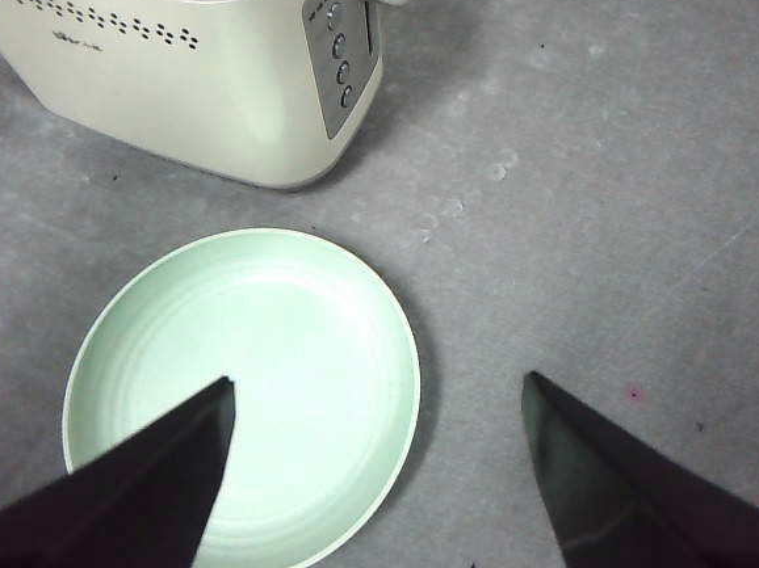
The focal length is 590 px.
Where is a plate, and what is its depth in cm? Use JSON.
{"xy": [276, 311], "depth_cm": 38.0}
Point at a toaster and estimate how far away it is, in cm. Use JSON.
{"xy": [223, 55], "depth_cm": 29.7}
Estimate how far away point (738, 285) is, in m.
0.37
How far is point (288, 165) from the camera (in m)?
0.38
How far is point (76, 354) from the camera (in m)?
0.38
